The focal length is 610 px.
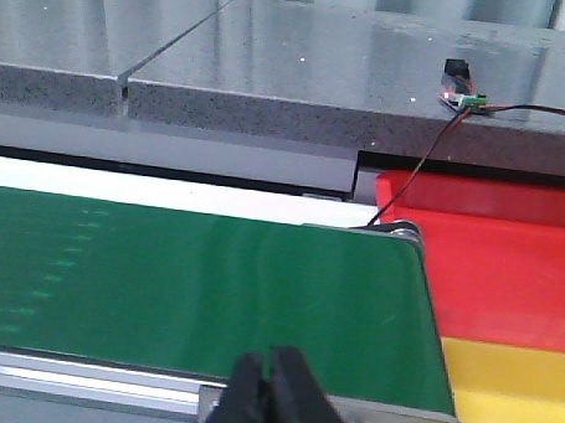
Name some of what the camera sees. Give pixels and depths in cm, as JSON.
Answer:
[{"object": "wired sensor", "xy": [465, 89], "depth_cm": 58.0}, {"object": "red tray", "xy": [540, 269], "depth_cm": 50.8}]

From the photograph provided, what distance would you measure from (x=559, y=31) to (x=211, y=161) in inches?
30.28

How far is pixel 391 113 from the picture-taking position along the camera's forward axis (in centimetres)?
54.2

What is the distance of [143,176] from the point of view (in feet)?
1.962

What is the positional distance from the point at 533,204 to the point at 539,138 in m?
0.067

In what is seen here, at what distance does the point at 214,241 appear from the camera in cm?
36.1

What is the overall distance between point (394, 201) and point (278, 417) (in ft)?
1.502

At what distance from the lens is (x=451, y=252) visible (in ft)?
1.710

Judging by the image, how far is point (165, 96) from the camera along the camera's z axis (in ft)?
1.819

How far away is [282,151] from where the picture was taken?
22.82 inches

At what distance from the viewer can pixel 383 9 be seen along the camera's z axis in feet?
3.825

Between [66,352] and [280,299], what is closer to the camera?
[66,352]

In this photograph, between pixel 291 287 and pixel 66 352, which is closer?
pixel 66 352

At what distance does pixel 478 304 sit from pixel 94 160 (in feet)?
1.256

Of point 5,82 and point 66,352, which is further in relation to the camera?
point 5,82

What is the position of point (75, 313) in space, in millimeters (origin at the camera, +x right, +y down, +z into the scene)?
(-99, 49, 288)

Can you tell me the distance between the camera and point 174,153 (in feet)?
1.939

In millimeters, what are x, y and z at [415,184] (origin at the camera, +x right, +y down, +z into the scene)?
(124, -25, 577)
